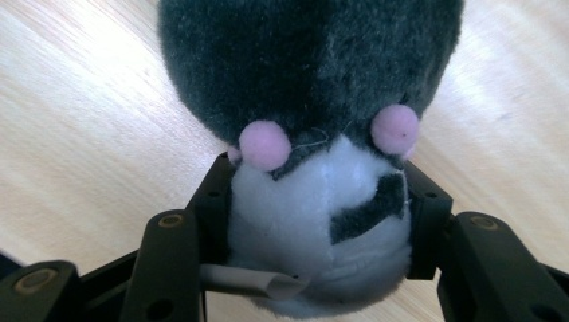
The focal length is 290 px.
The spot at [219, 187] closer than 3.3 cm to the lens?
Nope.
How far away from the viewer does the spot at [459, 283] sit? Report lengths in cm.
About 6.5 cm.
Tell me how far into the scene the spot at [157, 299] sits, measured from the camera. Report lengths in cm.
About 4.9 cm.
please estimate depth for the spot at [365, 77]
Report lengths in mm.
About 62 mm.
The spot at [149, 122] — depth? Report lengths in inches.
About 4.6 in.
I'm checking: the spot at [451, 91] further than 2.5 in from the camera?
Yep.
